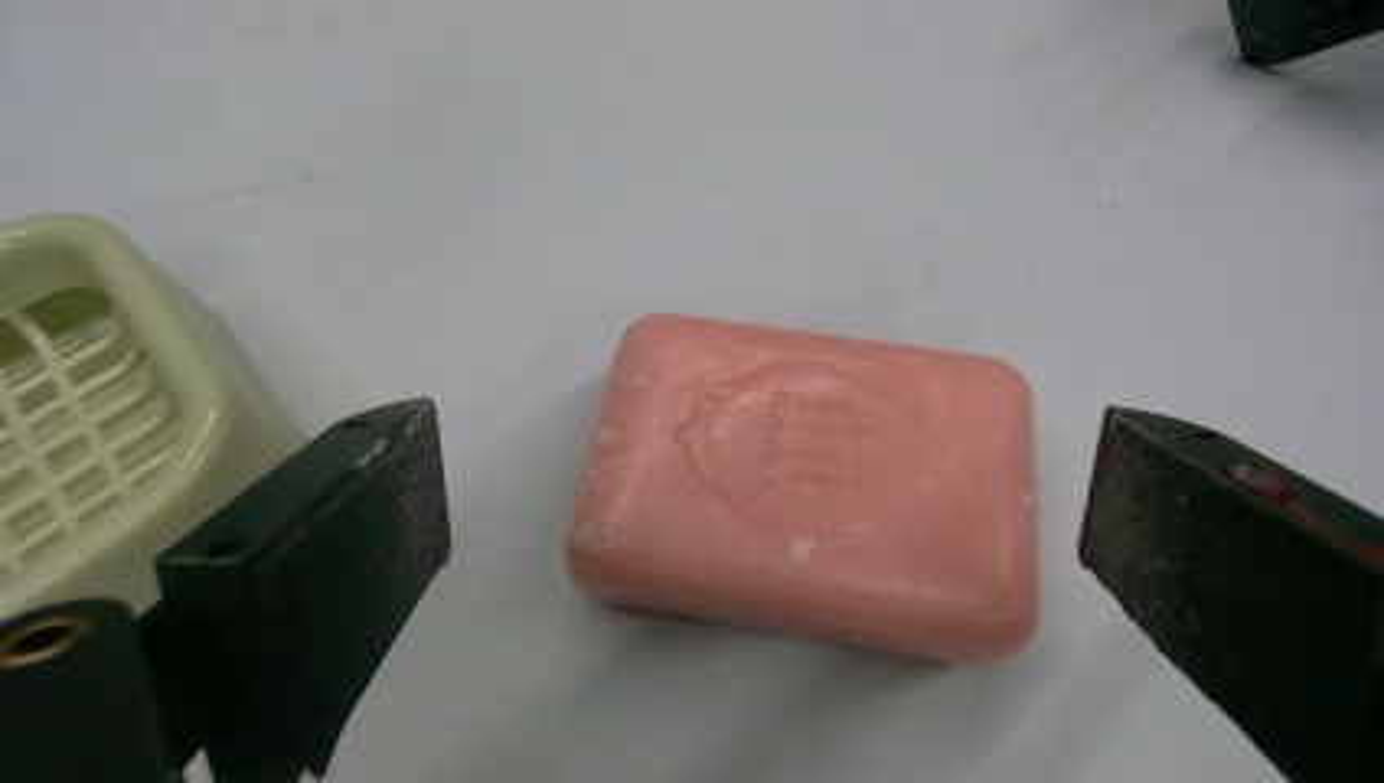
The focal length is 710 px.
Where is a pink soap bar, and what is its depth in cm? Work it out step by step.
Pixel: (804, 484)
Edge pixels: (593, 449), (1037, 523)
Size in pixels = √((1037 − 593)² + (523 − 449)²) = 450 px
Physical size ≈ 7.3 cm
Distance = focal length × physical size ÷ size in pixels = 710 × 7.3 ÷ 450 = 11.5 cm
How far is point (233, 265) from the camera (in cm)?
17.8
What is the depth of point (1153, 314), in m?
0.17
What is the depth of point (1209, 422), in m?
0.15
